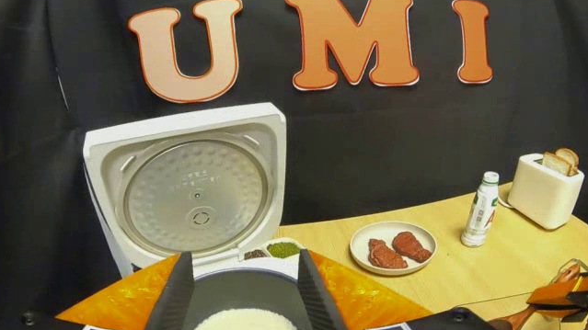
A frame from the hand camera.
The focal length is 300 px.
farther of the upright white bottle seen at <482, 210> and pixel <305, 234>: pixel <305, 234>
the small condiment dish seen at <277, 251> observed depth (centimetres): 69.2
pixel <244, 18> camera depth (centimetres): 67.5
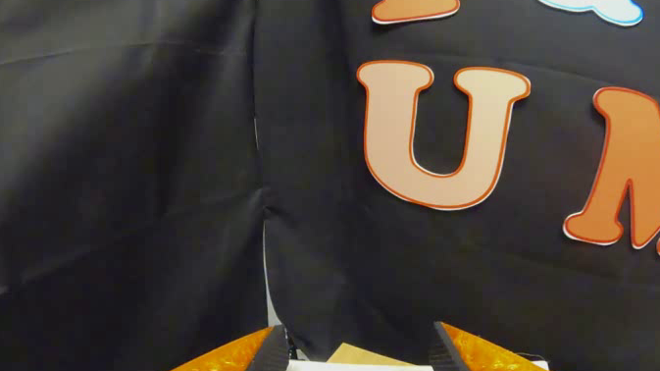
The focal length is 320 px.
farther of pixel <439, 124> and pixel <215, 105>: pixel <215, 105>
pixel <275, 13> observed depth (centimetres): 71.6
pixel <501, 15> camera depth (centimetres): 43.4
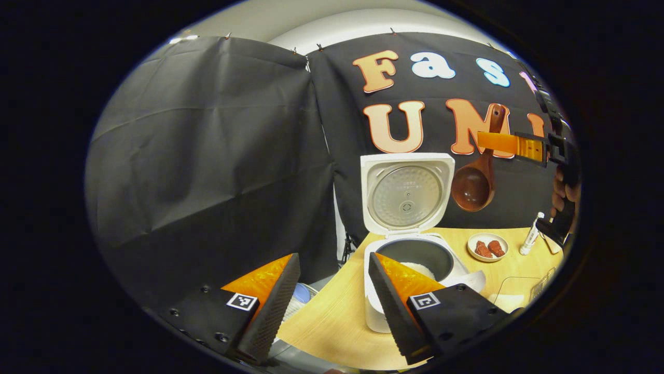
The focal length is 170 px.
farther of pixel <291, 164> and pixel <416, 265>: pixel <291, 164>
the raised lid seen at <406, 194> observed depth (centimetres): 40.1
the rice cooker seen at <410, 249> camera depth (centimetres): 44.9
